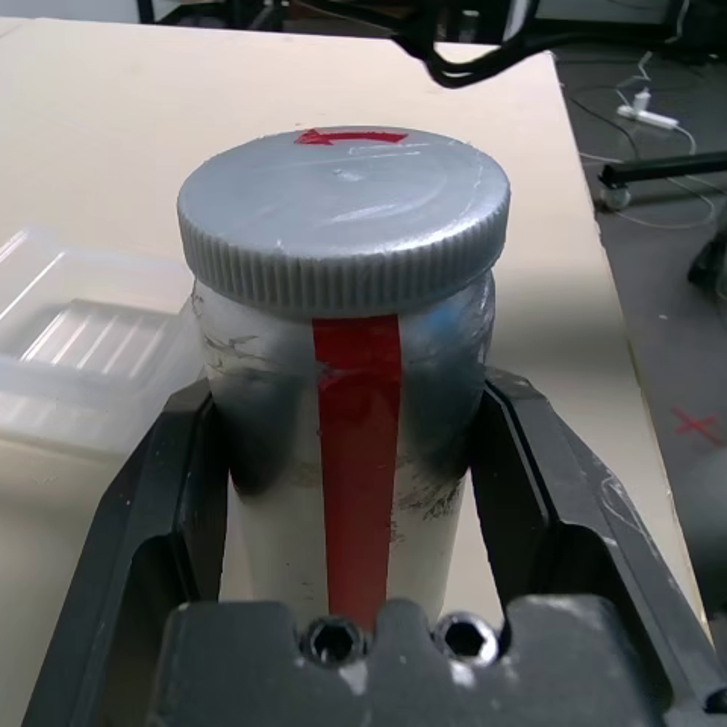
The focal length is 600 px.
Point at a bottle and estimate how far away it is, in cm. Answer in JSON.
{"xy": [343, 326], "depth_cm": 8.2}
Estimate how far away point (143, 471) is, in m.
0.09
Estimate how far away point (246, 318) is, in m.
0.09
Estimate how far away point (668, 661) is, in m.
0.06
